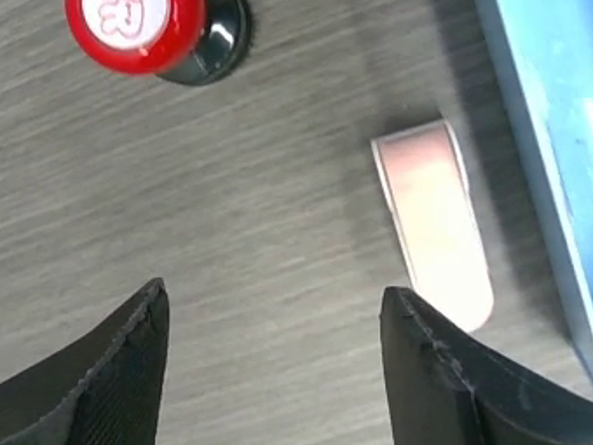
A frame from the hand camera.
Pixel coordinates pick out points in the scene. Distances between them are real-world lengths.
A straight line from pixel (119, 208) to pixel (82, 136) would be 0.030 metres long.
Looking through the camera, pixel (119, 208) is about 0.261 metres away.
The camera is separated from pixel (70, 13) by 0.176 metres.
